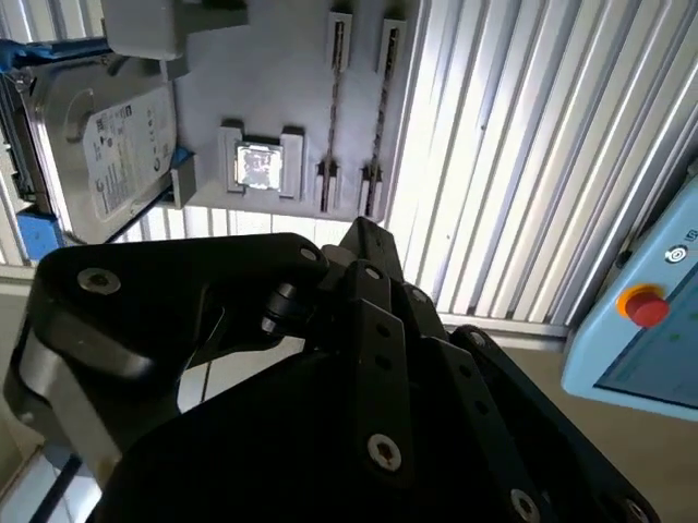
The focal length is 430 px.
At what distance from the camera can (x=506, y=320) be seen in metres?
0.44

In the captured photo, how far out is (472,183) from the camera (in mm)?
361

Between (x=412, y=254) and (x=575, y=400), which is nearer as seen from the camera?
(x=412, y=254)

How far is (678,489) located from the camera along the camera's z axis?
606 mm

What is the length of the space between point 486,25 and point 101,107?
0.25 m

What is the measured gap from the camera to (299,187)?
0.35 m

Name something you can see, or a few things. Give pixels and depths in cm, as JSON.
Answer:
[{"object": "ram", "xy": [333, 109], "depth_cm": 32.4}]

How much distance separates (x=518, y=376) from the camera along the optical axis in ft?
0.35

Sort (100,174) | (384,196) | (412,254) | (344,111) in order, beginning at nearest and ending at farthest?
(100,174)
(344,111)
(384,196)
(412,254)

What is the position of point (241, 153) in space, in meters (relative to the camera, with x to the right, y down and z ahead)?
(-0.082, -0.083, 0.331)

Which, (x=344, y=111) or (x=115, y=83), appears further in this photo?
(x=344, y=111)

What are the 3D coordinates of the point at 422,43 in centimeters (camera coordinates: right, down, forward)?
(5.3, -15.6, 30.6)

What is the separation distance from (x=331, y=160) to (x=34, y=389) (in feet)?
0.95

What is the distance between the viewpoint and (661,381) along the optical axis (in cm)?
43.0

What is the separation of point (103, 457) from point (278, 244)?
0.198 ft

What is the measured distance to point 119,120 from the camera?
0.25 metres

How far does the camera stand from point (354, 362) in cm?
7.9
